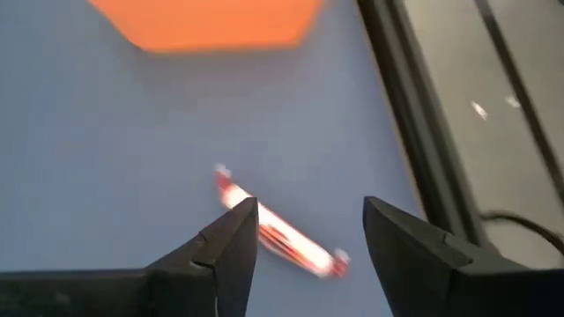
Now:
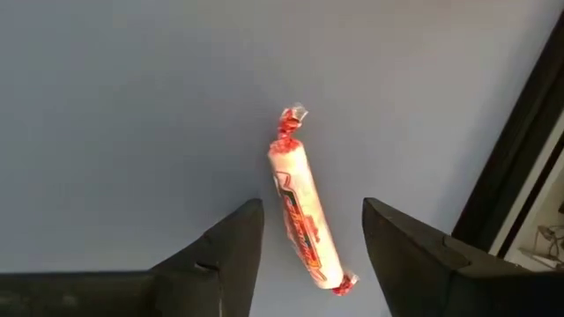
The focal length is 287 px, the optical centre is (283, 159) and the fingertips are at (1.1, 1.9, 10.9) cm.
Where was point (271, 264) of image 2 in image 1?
[269, 275]
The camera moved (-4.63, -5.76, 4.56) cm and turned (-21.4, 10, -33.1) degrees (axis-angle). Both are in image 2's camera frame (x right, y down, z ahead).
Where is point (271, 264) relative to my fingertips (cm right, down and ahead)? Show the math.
In image 1: (269, 275)
Lens distortion: small
Without the rotation = (269, 275) rotated by (21.4, -10, 33.1) degrees = (192, 130)
Shift in y = 130 - 264 = -134 px
Pixels from centre = 130 - 159 = -29 px
Depth = (focal length * move down - pixels from centre * move ahead) / shift = (287 * (-5.76) - (-29) * 4.56) / (-134) = (-1653.12 - (-132.24)) / (-134) = -1520.88 / (-134) = 11.3 cm
Right of the camera = (x - centre x) * depth / focal length = (271 - 283) * 11.3 / 287 = -0.5 cm
Down from the camera = (y - centre y) * depth / focal length = (264 - 159) * 11.3 / 287 = 4.1 cm
Offset = (right, down, depth) - fingertips = (-0.5, 4.1, 11.3) - (1.1, 1.9, 10.9) = (-1.6, 2.2, 0.4) cm
Between the fingers? no
